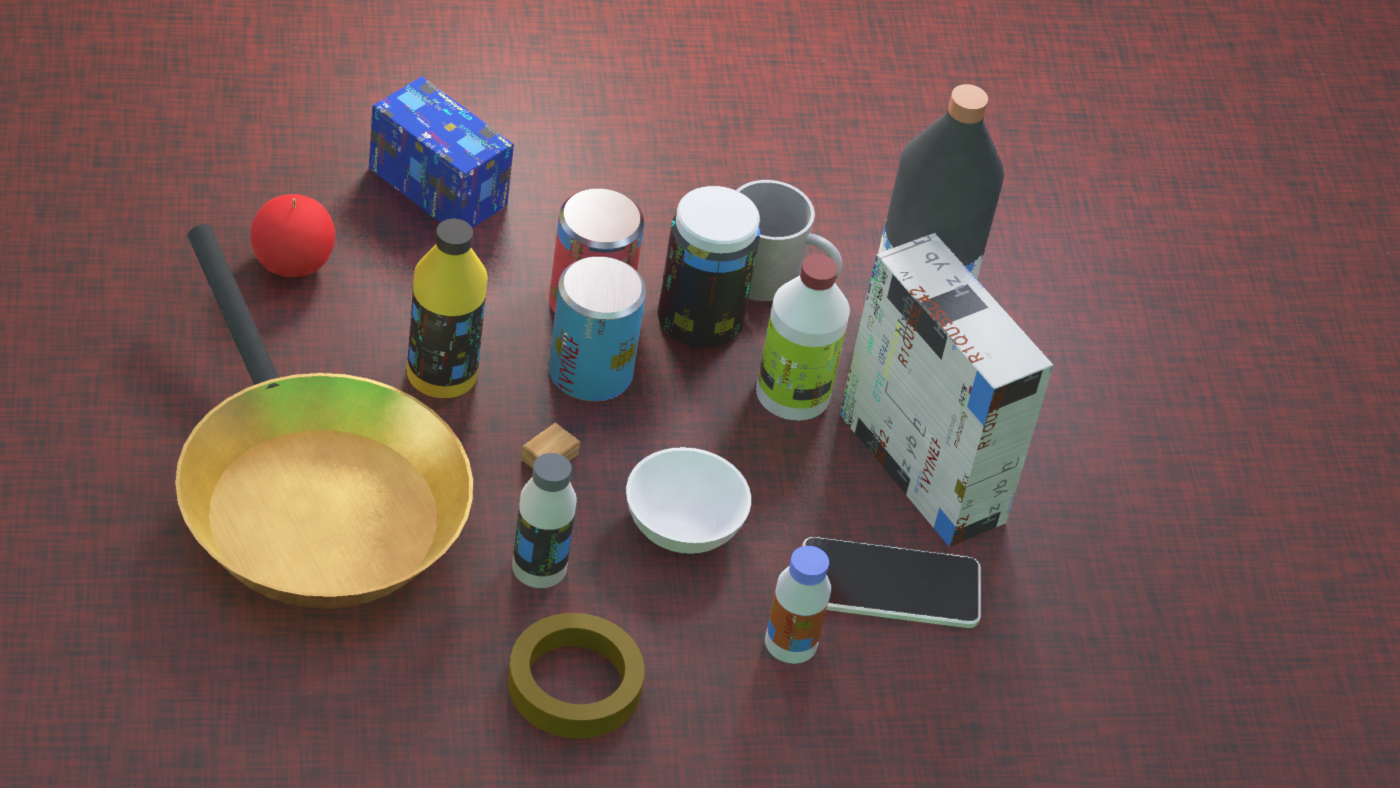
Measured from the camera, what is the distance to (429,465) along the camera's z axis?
2564 millimetres

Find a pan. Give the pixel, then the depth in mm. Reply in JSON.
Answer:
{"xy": [317, 474], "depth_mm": 2556}

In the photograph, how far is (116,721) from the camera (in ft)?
7.766

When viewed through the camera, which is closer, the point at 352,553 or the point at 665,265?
the point at 352,553

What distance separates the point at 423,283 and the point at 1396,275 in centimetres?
94.6

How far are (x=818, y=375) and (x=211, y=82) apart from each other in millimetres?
665

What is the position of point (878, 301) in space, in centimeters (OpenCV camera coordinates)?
(14.8, -7.7, 255.9)

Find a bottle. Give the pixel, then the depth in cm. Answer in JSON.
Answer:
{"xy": [803, 342], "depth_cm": 259.9}

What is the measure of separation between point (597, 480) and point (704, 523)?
10.0cm

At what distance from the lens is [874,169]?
2902 millimetres

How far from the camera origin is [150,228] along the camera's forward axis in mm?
2732

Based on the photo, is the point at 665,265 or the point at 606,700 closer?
the point at 606,700

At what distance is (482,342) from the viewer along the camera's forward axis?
268.7 cm

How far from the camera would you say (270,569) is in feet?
8.141

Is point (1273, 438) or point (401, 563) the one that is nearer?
point (401, 563)

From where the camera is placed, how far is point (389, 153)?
9.127 feet

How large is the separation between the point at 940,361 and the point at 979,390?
0.052 m

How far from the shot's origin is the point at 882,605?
99.57 inches

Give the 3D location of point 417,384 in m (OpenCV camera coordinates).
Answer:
(-0.242, -0.008, 2.635)
